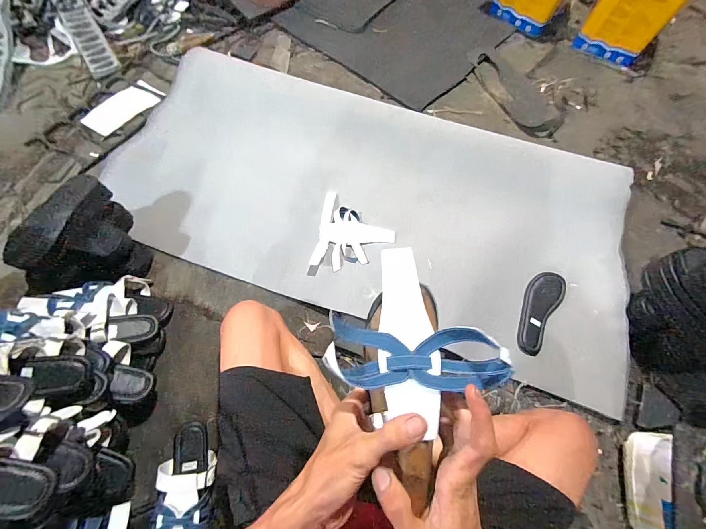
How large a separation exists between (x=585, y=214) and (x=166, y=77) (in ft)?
4.49

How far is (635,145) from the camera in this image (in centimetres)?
102.5

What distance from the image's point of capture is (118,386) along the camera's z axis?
55.9 cm

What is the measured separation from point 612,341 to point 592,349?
0.05m

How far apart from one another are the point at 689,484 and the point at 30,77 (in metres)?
1.97

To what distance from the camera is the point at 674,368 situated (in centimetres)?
64.9

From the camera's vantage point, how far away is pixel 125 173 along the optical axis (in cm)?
83.8

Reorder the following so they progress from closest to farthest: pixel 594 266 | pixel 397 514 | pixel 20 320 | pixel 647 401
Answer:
pixel 397 514
pixel 20 320
pixel 647 401
pixel 594 266

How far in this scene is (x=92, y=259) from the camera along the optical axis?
68.4cm

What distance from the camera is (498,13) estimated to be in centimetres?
118.0

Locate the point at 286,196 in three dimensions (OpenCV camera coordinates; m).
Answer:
(-0.187, -0.189, 0.861)

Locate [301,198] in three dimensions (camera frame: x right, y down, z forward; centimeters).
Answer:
(-14.3, -18.3, 85.3)

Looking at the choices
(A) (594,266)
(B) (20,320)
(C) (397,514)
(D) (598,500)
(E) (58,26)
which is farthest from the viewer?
(E) (58,26)

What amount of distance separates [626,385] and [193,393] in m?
0.95

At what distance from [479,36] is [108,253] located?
1458 millimetres

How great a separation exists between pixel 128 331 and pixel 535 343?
892 mm

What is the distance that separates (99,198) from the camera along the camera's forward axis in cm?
70.9

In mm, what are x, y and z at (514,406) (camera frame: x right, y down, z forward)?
(348, 309, 670)

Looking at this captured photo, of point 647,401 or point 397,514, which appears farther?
point 647,401

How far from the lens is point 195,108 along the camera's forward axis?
3.167 feet

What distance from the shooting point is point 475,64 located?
43.90 inches

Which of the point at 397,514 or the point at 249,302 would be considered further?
the point at 249,302

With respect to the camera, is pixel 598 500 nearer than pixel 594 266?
Yes
